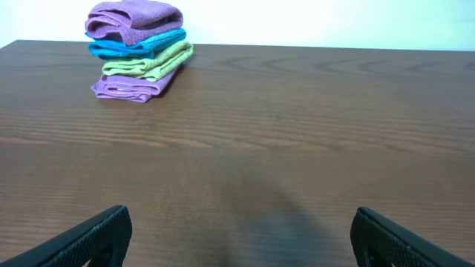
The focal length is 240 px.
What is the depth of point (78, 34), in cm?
60.0
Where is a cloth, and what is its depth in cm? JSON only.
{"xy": [128, 21], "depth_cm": 36.2}
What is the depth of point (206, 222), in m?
0.247
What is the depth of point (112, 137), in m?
0.339
